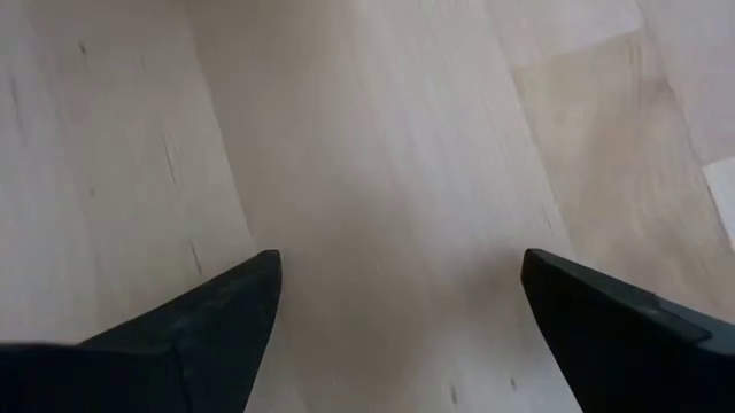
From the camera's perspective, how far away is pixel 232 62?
12.0 cm

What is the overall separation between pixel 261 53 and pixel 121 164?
56 mm

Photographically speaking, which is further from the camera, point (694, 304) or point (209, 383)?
point (694, 304)

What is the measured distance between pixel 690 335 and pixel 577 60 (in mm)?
93

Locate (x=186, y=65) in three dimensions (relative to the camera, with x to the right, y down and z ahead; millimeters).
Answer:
(-58, -46, 120)

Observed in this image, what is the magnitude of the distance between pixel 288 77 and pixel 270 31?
1.7 cm

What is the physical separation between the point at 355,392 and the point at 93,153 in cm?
11.1

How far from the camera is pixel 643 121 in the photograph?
119mm

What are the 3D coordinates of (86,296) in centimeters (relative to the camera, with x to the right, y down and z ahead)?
(-8.6, 2.7, 11.4)

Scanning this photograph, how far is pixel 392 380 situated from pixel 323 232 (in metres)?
0.05

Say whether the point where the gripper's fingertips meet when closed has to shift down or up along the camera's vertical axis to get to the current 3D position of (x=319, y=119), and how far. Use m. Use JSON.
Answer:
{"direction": "up", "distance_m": 0.047}

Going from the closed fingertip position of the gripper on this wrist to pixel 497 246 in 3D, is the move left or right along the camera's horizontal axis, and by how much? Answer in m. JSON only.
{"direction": "right", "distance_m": 0.030}

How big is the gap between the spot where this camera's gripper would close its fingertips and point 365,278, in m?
0.01

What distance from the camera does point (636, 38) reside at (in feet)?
0.40

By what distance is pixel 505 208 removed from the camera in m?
0.12

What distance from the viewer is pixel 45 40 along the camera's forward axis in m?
0.12

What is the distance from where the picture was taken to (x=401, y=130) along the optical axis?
0.12 m

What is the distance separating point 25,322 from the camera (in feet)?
0.37

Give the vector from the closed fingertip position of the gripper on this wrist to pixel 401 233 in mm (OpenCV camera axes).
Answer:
(0, -11, 7)

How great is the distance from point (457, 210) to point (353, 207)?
0.03 meters

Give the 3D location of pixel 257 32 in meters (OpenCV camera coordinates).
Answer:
(-0.035, -0.057, 0.121)

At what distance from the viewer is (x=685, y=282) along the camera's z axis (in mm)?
116

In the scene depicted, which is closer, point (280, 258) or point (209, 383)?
point (209, 383)

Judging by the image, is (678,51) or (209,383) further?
(678,51)

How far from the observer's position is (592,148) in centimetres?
11.9
